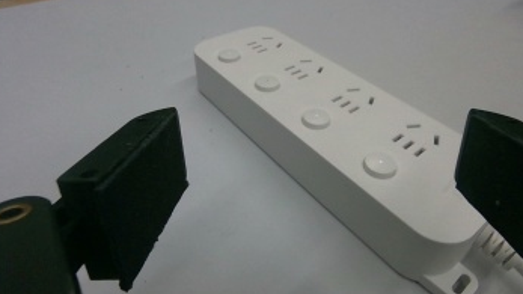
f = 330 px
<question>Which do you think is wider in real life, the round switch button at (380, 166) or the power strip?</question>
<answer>The power strip.</answer>
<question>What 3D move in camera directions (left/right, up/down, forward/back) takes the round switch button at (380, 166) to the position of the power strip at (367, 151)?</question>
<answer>Left 0.4 cm, up 0.6 cm, forward 0.9 cm.</answer>
